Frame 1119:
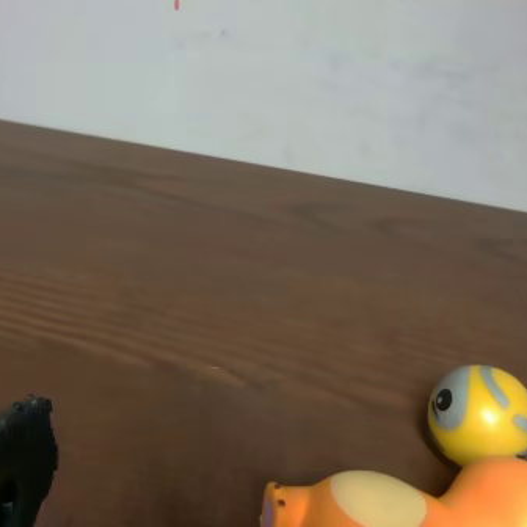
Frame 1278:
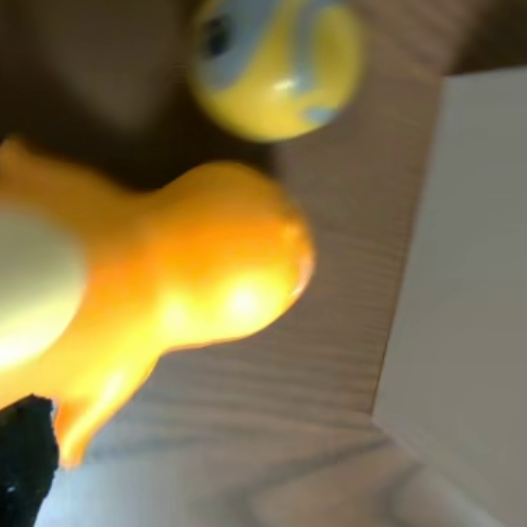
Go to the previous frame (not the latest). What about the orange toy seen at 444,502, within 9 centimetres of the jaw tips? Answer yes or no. No
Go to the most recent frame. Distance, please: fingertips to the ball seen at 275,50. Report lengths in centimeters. Around 11.2 centimetres, I'd say.
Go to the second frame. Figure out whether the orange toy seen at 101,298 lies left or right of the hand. For the orange toy seen at 101,298, it's left.
